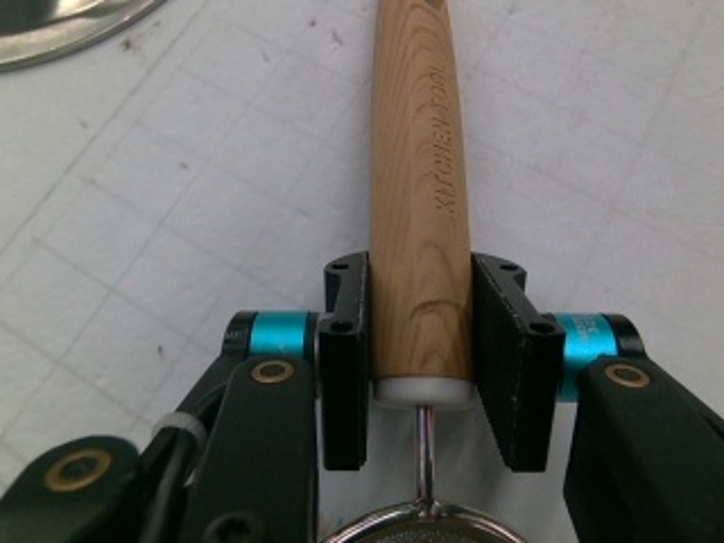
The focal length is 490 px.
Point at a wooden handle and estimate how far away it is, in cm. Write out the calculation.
Position in the image: (417, 182)
Opposite edges: (372, 190), (464, 190)
Apparent size = 464 − 372 = 92 px
Real size ≈ 1.7 cm
Depth = focal length × real size / apparent size = 490 × 1.7 / 92 = 9.1 cm
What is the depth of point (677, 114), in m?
0.129
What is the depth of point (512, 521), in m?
0.103
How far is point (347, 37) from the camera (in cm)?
13.8
